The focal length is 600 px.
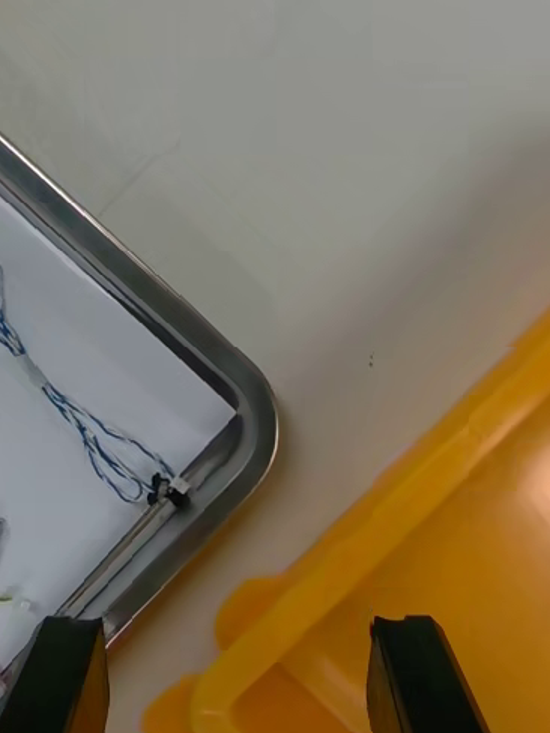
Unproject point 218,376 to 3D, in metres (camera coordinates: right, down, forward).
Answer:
(-0.026, 0.004, 0.270)

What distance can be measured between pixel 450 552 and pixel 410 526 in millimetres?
84

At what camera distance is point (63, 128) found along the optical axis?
0.877ft

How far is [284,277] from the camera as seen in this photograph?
279 mm

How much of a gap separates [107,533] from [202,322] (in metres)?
0.111

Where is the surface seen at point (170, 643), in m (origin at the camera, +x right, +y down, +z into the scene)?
(-0.051, 0.136, 0.291)

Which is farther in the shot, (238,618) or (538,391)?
(238,618)

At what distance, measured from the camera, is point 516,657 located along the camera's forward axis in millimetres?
297

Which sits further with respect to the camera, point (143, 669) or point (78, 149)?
point (143, 669)

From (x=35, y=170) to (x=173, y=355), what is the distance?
107 millimetres

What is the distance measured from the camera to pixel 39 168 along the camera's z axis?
266 mm

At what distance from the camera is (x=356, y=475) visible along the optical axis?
28.9 cm

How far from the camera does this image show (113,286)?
0.270 metres

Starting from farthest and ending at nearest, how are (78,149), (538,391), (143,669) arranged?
(143,669) > (78,149) > (538,391)

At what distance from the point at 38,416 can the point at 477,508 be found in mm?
213

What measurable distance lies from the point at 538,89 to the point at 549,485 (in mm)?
187

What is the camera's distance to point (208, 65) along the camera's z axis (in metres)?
0.268

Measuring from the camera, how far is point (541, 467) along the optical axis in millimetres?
291

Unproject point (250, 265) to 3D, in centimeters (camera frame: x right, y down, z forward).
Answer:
(-1.2, -4.8, 27.8)

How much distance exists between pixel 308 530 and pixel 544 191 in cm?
19.5

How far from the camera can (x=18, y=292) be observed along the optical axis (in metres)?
0.270

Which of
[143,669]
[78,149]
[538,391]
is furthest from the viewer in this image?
[143,669]
